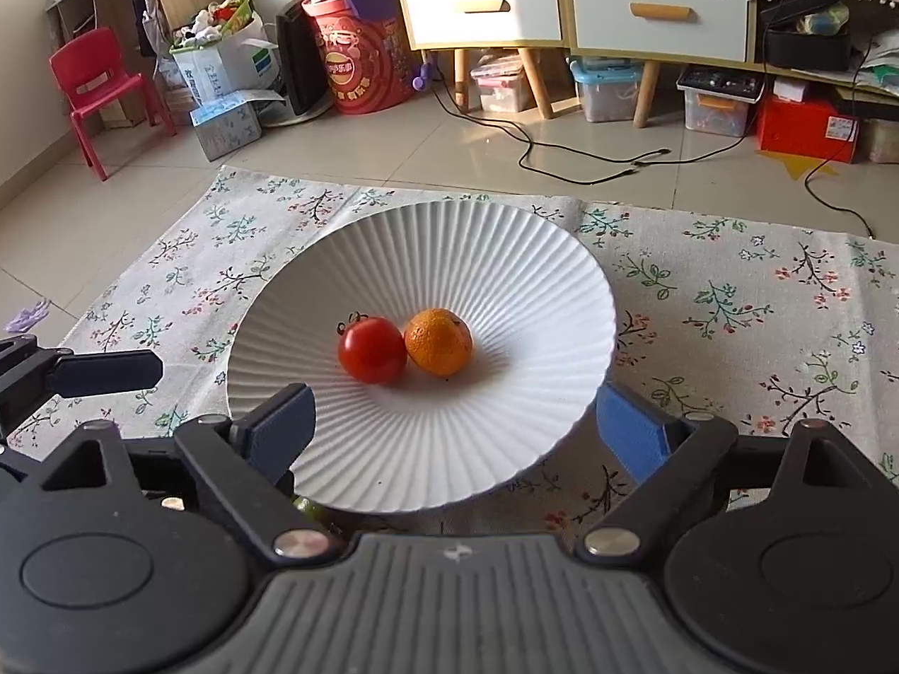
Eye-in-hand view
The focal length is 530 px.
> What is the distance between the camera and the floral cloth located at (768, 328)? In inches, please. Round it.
11 in.
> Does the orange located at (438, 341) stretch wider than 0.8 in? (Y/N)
Y.
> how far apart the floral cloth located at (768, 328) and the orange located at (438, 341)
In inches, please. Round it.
8 in.
